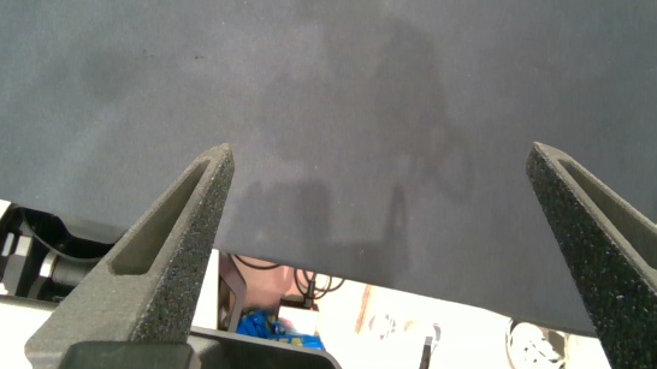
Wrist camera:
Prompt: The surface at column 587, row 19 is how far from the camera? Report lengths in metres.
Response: 0.293 m.

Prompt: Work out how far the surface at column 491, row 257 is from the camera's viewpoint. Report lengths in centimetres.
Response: 29.4 cm.

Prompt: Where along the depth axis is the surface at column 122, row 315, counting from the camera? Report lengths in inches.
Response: 2.7 in.

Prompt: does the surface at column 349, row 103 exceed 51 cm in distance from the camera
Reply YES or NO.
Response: NO.

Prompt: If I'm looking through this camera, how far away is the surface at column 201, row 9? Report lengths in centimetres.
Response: 26.2 cm.

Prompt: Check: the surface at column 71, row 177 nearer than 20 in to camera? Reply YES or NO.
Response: YES.

